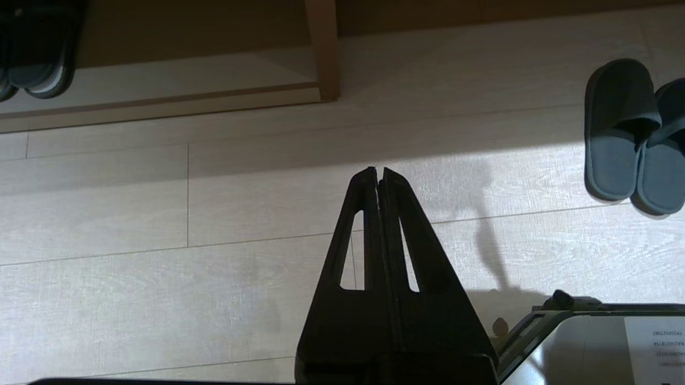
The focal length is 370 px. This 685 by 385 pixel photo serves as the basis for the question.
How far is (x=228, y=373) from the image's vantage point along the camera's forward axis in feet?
1.972

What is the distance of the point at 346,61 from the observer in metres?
0.725

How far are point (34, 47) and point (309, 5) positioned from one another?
511 mm

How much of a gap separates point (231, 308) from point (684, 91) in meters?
0.898

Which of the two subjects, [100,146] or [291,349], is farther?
[100,146]

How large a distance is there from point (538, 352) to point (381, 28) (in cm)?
63.0

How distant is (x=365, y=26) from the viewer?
74.2cm

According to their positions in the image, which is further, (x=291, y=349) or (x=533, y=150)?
(x=533, y=150)

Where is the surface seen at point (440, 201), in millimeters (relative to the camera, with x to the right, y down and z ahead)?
(176, 17, 660)

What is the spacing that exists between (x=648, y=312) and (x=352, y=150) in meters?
0.477

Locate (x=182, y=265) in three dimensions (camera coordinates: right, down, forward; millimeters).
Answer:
(-280, 129, 647)

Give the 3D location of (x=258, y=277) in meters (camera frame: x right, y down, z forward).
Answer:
(-0.144, 0.146, 0.638)

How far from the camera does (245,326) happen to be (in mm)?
619

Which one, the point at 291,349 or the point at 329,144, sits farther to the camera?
the point at 329,144

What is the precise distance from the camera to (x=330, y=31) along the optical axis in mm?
512

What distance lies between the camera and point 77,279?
0.643m

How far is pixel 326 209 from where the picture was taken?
0.662 m

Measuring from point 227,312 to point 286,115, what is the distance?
37.1 cm

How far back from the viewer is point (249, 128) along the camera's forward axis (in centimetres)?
70.2

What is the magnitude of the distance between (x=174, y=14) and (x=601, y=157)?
816mm

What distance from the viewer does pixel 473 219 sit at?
64.9 centimetres
